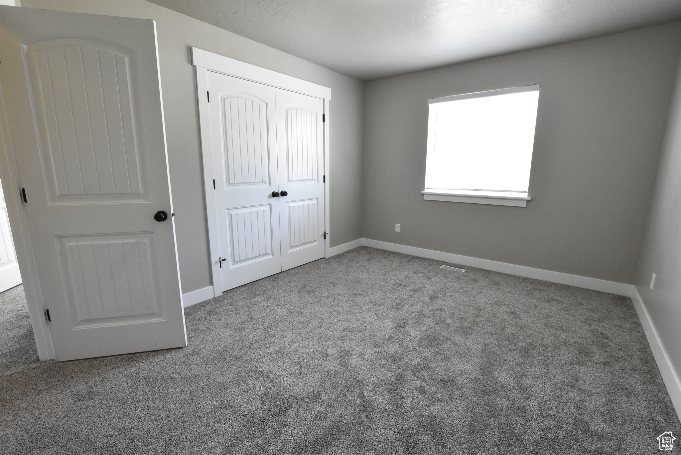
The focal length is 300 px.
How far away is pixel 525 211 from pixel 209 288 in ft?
11.6

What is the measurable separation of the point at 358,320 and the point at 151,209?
175cm

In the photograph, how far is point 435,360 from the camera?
2018 mm

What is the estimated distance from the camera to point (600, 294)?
9.99ft

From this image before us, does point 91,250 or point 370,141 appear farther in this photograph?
point 370,141

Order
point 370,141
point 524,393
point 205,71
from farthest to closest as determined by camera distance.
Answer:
point 370,141
point 205,71
point 524,393

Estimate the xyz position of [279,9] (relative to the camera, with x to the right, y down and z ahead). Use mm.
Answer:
(-483, -1724, 2375)

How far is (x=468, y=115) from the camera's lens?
3.71 metres

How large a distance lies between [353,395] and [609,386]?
1522 mm

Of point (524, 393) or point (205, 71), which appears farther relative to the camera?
point (205, 71)

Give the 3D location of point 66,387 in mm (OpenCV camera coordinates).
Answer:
(-1610, 938, 1760)

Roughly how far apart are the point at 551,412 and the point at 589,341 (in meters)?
1.01

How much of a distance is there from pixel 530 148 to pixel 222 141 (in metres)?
3.28

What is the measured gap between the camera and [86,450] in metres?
1.36

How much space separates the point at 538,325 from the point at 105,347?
10.6ft

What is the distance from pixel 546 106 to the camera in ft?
10.5

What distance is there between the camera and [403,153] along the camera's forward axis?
14.1ft

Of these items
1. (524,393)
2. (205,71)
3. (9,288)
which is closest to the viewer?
(524,393)

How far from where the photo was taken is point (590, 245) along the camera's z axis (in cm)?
314

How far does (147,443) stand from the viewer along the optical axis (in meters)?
1.39

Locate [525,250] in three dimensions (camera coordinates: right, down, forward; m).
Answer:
(2.17, 0.27, 3.52)

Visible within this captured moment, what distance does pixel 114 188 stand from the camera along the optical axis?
1.88m

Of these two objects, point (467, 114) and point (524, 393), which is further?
point (467, 114)
